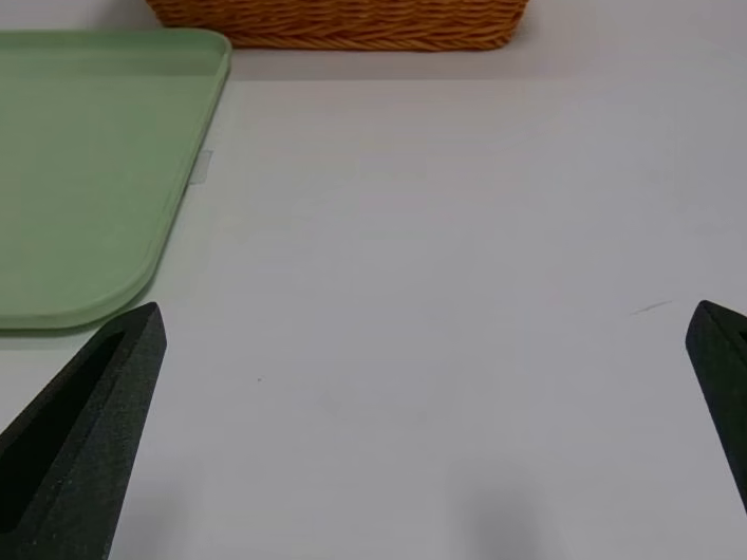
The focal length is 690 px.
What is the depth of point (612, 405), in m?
0.232
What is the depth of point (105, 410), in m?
0.094
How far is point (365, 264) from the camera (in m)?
0.286
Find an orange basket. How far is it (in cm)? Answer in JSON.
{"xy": [398, 10], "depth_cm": 40.9}
